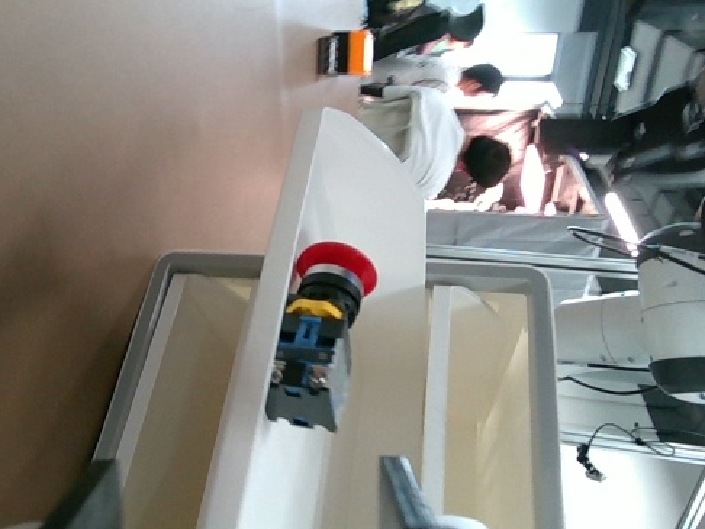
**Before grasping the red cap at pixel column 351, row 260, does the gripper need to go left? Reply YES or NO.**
NO.

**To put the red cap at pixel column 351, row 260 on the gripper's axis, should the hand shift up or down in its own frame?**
up

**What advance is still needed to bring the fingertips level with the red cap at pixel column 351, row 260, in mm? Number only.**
116

